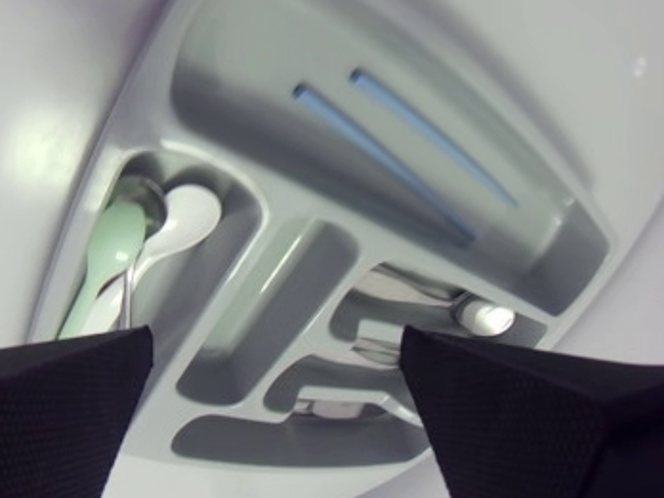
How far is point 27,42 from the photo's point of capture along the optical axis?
0.12 metres

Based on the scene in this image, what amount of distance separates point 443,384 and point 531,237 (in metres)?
0.29

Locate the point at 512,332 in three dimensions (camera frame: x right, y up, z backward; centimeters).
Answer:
(15.8, -7.4, -35.2)

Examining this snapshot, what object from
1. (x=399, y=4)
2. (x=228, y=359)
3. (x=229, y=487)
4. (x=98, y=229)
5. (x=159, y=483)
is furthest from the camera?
(x=229, y=487)

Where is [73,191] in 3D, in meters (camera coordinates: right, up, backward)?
(-0.112, 0.024, -0.163)

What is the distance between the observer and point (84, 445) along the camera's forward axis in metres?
0.07

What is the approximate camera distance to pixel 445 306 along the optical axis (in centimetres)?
33.4

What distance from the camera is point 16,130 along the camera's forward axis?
0.447 ft

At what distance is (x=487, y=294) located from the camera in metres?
0.25

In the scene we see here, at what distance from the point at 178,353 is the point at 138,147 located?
4.02 inches

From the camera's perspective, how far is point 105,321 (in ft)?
0.67

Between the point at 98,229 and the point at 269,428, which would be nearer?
the point at 98,229

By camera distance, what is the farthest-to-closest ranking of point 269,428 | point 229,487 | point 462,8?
point 229,487, point 269,428, point 462,8

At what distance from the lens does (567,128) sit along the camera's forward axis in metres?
0.28

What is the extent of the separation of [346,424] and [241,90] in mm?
304

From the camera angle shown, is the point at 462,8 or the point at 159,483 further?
the point at 159,483

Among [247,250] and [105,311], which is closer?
[247,250]

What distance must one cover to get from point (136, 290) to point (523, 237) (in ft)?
0.95

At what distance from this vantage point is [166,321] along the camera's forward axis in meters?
0.20

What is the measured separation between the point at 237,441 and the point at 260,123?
21.9 centimetres

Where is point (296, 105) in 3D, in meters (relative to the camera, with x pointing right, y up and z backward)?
(-0.015, 0.063, -0.184)

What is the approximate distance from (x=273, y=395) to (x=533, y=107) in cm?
24.5

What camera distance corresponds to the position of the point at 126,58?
0.468ft
